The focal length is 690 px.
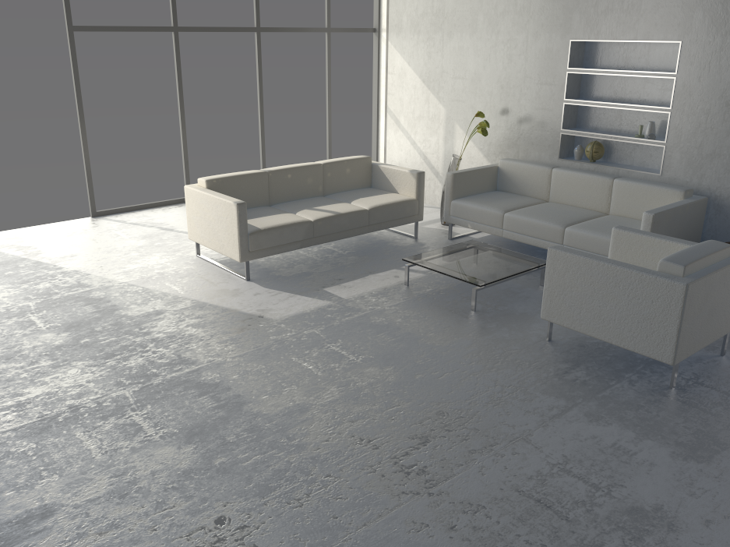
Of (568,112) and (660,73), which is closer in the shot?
(660,73)

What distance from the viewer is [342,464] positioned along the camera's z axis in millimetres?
2926

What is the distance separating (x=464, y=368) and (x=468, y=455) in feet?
2.74

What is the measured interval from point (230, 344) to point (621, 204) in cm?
327

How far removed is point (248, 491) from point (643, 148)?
444 centimetres

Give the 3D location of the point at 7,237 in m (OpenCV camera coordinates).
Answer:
(-3.17, -0.32, 6.09)

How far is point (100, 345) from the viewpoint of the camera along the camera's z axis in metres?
4.00

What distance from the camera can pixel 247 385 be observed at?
357 centimetres

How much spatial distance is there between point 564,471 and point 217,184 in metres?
3.51

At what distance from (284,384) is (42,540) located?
55.0 inches

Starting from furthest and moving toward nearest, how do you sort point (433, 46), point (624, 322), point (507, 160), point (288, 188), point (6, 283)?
1. point (433, 46)
2. point (507, 160)
3. point (288, 188)
4. point (6, 283)
5. point (624, 322)

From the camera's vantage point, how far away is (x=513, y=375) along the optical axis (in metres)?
3.70

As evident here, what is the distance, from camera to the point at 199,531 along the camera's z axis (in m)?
2.52

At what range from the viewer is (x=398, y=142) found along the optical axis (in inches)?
296

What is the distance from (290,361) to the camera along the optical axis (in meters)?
3.83

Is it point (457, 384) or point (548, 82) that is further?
point (548, 82)

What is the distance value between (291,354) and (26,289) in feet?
7.28

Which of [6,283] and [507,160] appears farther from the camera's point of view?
[507,160]

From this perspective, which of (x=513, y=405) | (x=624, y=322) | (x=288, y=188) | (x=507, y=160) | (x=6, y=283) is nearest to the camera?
(x=513, y=405)

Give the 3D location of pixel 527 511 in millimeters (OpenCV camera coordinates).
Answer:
(621, 912, 2648)

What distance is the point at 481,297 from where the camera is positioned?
15.7 ft

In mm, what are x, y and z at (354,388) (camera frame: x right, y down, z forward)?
(-52, 592, 3551)

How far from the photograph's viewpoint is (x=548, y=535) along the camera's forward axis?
2522 mm
